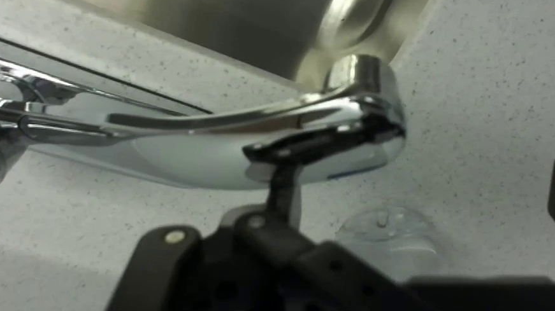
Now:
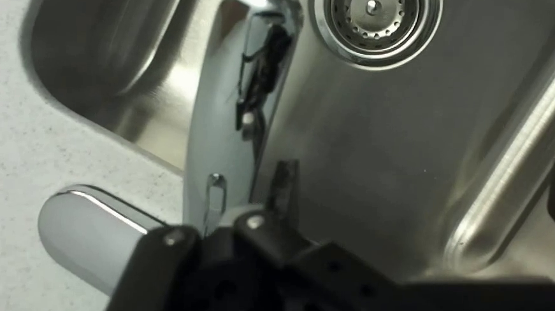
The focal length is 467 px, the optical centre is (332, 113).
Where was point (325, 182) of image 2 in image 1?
out of view
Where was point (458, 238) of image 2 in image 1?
[335, 13]
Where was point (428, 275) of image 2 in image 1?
[303, 55]
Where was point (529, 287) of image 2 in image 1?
on the gripper
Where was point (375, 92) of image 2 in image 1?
out of view
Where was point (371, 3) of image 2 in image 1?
out of view
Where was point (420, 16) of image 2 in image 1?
out of view
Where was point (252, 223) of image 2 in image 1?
on the gripper
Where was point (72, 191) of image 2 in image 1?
out of view
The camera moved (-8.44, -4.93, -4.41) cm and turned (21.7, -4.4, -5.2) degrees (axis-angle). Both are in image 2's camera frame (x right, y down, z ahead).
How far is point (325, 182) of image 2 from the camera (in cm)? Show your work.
Same point in image 1: out of view, so can't triangulate
Estimated depth ≈ 45.2 cm
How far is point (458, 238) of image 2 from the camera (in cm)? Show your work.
Same point in image 1: (335, 13)
Lens distortion: small
Corrected for the turn = (335, 13) rotated by (-21.7, 4.4, 5.2) degrees = (372, 194)
Parallax in x = 372 - 458 = -86 px
Pixels from centre = 372 - 332 = 40 px
Depth = (focal length * move right - pixels from centre * move ahead) / parallax = (467 * (-8.44) - 40 * (-4.41)) / (-86) = (-3941.48 - (-176.4)) / (-86) = -3765.08 / (-86) = 43.8 cm
